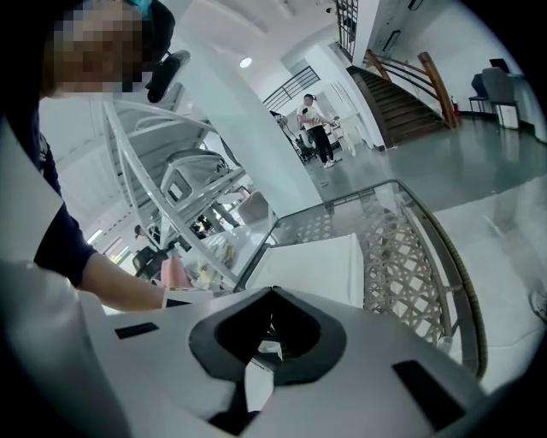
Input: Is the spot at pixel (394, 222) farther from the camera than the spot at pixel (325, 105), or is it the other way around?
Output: The spot at pixel (325, 105).
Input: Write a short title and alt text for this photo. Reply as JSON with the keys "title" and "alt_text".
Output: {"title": "Gripper View in a Large Indoor Space", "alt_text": "Wide-angle view past a gripper to a white rectangular object on a table with a lattice pattern, with a person close by on the left and a staircase in the background."}
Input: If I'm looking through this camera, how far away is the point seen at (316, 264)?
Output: 9.3 in.
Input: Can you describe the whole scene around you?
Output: You are in a bright indoor space with white walls, a smooth floor and a staircase with a wooden railing at the back. In front of your gripper is a table with a lattice pattern and a dark rim, holding a white rectangular object. A person in a dark top is close by on the left, near a white metal frame, and another person stands farther back.
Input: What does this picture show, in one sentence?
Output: It shows a fisheye view past your gripper toward a white rectangular object on a table with a woven lattice pattern, with a person close by on the left and another standing in the background.
